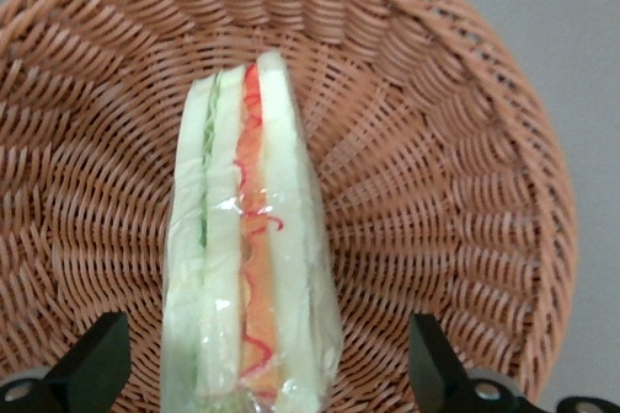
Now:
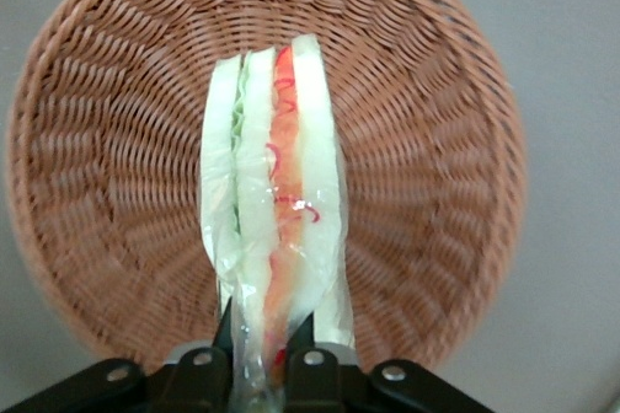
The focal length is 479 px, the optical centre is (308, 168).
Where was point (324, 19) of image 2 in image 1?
[318, 50]
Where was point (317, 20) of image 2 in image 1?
[310, 51]
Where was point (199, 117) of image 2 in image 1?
[163, 169]
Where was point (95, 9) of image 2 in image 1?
[23, 39]
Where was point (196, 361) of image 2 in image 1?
on the gripper
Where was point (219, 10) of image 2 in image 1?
[188, 39]
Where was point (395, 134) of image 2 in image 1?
[406, 192]
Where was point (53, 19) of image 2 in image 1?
out of view
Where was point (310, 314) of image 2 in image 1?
moved
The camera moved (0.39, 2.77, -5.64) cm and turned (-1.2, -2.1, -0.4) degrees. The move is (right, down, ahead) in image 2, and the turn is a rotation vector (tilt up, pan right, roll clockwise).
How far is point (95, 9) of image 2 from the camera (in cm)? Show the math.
In image 1: (23, 39)
Lens distortion: small
With the camera's turn undone = (23, 39) rotated by (1.2, 2.1, 0.4) degrees = (46, 29)
Disparity in x = 46 − 95 = -49 px
Pixels from centre = 46 − 308 = -262 px
Depth = (focal length × move right − pixels from centre × move ahead) ÷ disparity = (479 × 0.39 − (-262) × (-5.64)) ÷ (-49) = (186.81 − 1477.68) ÷ (-49) = -1290.87 ÷ (-49) = 26.3 cm
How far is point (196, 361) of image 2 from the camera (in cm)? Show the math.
In image 1: it moves with the camera, so can't triangulate
Depth by eye ≈ 11.5 cm
